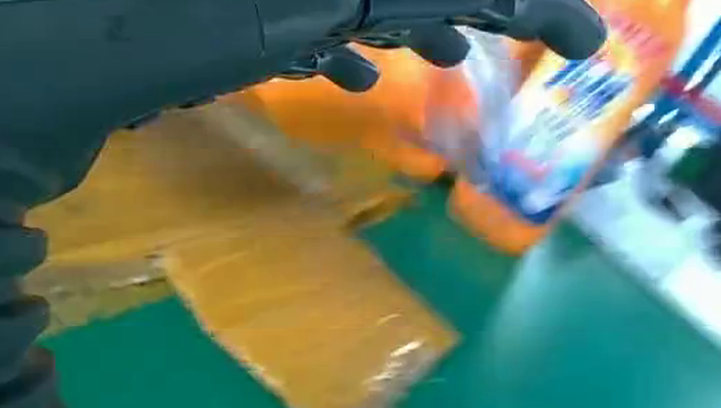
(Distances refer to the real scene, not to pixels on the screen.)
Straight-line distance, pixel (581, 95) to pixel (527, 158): 6 cm.
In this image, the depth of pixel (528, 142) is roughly 44 cm.
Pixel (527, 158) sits 44 cm from the camera.
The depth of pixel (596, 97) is 42 cm.
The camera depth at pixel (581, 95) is 42 cm.
